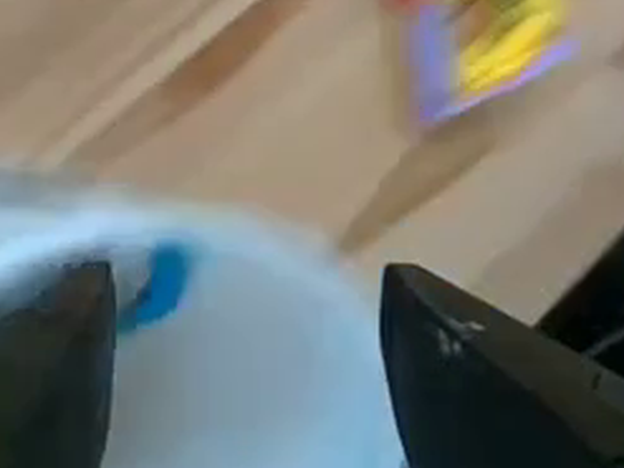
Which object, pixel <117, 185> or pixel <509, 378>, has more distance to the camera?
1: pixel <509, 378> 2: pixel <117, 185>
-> 2: pixel <117, 185>
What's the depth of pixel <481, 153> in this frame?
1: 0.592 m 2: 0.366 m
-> 2: 0.366 m
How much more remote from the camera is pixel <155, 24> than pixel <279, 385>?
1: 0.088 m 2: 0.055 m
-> 2: 0.055 m
